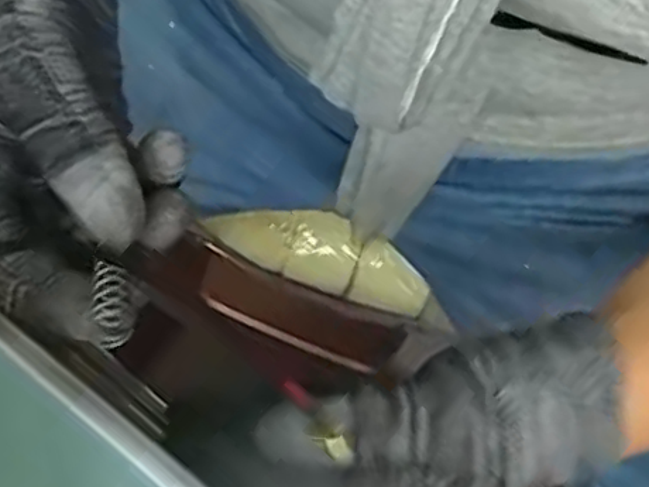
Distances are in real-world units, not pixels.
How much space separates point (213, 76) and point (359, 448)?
219 mm

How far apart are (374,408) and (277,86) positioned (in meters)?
0.192

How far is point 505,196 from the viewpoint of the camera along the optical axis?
0.426 m

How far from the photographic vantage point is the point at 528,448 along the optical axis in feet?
0.891

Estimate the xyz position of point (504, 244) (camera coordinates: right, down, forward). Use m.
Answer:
(0.097, -0.001, 0.437)

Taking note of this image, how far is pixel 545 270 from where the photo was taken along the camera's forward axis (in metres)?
0.429

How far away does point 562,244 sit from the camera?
16.54 inches

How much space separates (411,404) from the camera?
27.0cm

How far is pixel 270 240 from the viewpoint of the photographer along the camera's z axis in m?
0.522

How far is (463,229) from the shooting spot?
0.443 m

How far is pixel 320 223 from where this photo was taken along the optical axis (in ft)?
1.703

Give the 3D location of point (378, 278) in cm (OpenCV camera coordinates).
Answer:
(3.5, 2.1, 52.8)

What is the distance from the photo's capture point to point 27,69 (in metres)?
0.217

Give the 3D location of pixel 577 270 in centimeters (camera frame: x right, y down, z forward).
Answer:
(13.0, 1.2, 41.9)
